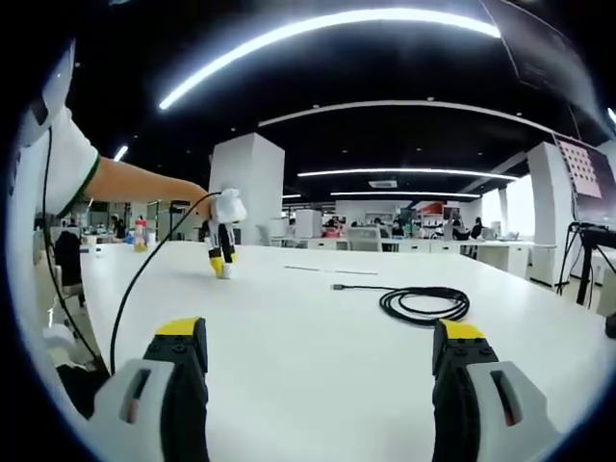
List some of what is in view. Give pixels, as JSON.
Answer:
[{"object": "thin black wire", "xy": [133, 281]}]

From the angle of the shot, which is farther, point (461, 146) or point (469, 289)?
point (461, 146)

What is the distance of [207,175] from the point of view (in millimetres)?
4206

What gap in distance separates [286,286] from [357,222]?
572.5 cm

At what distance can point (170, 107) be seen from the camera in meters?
2.09

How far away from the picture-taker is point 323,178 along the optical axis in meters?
5.72

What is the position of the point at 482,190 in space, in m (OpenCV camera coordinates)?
(5.194, -1.426, 4.804)

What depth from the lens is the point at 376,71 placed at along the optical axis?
185.0 centimetres

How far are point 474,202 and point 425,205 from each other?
1.82 m

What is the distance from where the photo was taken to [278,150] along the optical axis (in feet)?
12.98

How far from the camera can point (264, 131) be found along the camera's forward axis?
350.9 cm

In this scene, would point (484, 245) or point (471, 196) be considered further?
point (471, 196)

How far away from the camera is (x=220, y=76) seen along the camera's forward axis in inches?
70.89

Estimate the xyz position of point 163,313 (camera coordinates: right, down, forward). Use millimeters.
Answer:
(-231, 116, 216)

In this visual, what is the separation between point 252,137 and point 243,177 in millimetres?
782

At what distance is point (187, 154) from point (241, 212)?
15.800ft

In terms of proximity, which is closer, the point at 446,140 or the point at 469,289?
the point at 469,289

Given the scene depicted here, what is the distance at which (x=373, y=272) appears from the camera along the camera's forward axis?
1.907 ft
